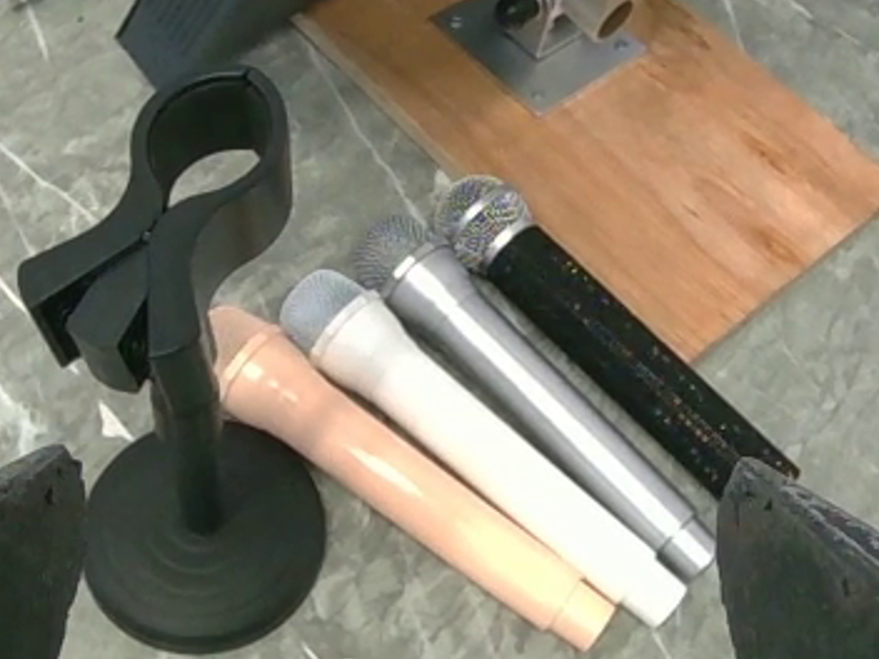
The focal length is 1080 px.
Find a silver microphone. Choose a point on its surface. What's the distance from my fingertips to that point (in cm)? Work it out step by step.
Where the fingertips would meet: at (400, 475), depth ≈ 14.9 cm
Silver microphone: at (405, 265), depth ≈ 53.8 cm
Ahead = object depth − fingertip depth = 53.8 − 14.9 = 38.9 cm
Right of the fingertips ≈ -1.3 cm
Down from the fingertips ≈ -5.9 cm
Total distance = √(ahead² + right² + down²) = √(38.9² + (-1.3)² + (-5.9)²) = 39.4 cm
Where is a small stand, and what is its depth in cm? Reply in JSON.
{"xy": [208, 530], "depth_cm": 47.7}
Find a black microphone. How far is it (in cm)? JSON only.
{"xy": [495, 235], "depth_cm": 56.0}
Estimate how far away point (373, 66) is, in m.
0.648
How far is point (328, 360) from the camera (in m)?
0.513
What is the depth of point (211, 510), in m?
0.464
